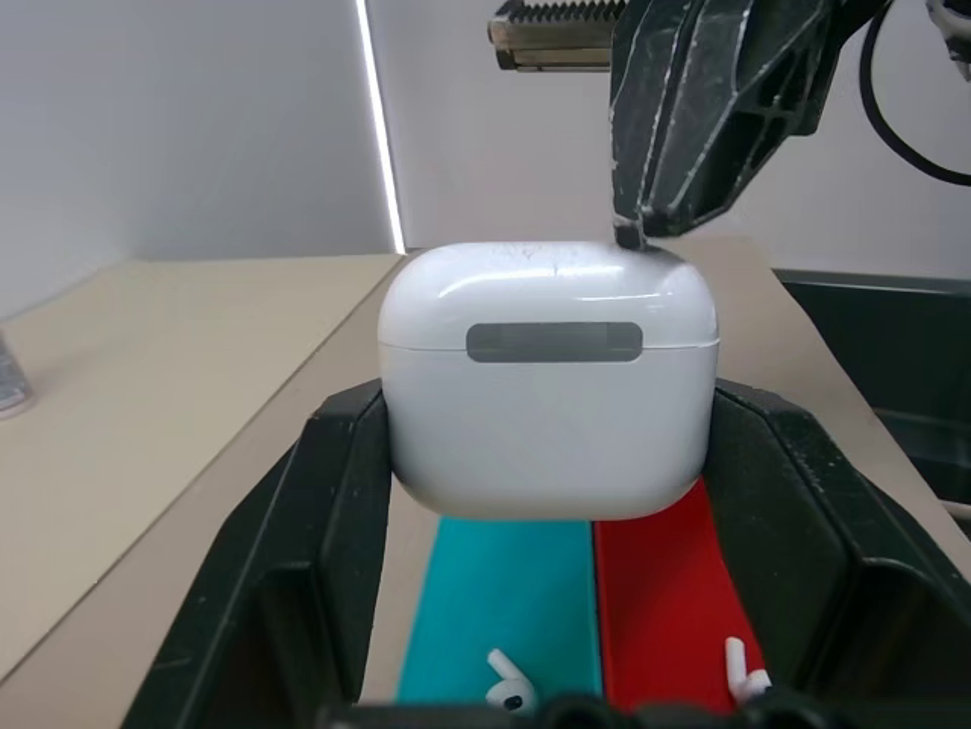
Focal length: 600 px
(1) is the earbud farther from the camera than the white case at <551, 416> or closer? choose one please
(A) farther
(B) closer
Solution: (A) farther
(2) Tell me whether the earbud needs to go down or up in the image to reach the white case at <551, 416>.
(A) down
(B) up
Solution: (B) up
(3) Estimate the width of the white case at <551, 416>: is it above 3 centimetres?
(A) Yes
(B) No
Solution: (A) Yes
